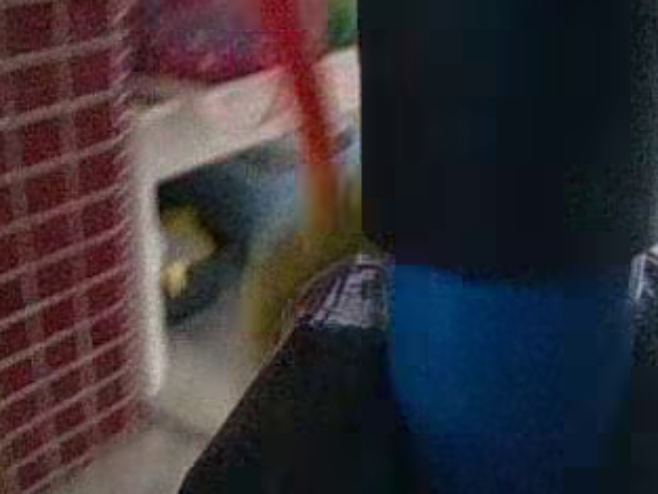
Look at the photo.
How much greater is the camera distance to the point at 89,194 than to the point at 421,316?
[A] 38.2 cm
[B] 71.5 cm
B
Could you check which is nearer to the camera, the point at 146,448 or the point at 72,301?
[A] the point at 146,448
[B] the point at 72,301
B
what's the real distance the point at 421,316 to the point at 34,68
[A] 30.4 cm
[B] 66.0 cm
B
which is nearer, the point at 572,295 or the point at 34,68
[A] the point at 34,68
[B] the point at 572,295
B
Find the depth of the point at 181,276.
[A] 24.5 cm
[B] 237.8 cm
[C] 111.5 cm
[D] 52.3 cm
C
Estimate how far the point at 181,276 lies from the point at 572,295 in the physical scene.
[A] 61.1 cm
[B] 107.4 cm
B
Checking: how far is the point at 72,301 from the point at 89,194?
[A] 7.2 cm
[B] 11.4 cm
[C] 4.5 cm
B
